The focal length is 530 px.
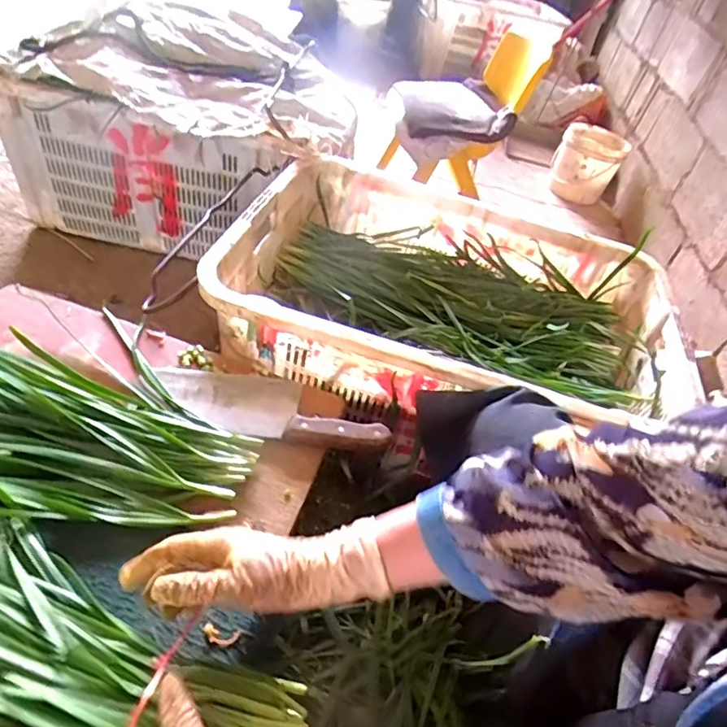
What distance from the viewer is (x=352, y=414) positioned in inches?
31.65

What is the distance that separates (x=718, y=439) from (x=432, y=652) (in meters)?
0.45

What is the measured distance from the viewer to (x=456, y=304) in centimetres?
96.9

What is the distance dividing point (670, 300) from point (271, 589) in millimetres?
859

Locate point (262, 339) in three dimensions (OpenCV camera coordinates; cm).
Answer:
(-14.1, -3.3, 74.6)

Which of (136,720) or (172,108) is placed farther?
(172,108)

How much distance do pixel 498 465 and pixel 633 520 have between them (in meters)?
0.10

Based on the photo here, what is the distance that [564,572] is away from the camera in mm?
351

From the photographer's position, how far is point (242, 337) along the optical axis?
746mm

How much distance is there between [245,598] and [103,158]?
1.14 meters

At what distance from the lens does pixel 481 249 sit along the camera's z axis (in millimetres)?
1071

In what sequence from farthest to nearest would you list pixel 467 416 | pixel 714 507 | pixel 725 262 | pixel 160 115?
pixel 725 262, pixel 160 115, pixel 467 416, pixel 714 507

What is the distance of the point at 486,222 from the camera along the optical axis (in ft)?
3.44

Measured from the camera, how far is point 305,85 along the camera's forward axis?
140.1 cm

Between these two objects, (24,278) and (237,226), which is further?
(24,278)

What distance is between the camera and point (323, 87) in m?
1.38

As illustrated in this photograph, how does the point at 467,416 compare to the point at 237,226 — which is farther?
the point at 237,226

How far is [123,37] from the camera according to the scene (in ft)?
3.78

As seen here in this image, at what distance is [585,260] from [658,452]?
827 millimetres

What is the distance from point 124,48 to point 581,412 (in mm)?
1178

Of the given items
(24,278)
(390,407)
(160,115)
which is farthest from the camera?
(24,278)

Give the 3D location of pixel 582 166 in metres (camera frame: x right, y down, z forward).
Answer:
(0.976, -0.878, 2.382)

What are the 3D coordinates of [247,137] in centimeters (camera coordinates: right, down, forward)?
(-23.4, -45.6, 107.9)
